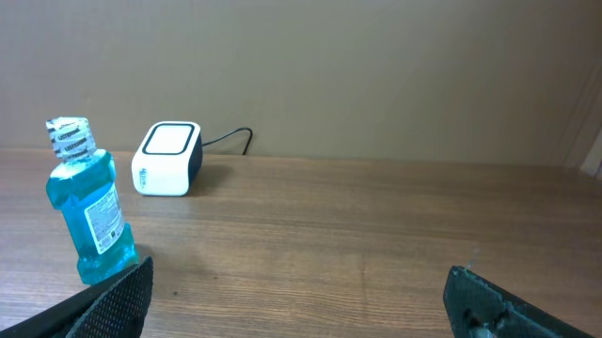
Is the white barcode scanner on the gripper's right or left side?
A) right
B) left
B
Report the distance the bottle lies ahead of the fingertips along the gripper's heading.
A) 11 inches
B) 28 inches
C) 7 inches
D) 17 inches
C
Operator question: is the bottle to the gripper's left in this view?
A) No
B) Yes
B
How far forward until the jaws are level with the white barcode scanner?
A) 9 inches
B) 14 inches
B
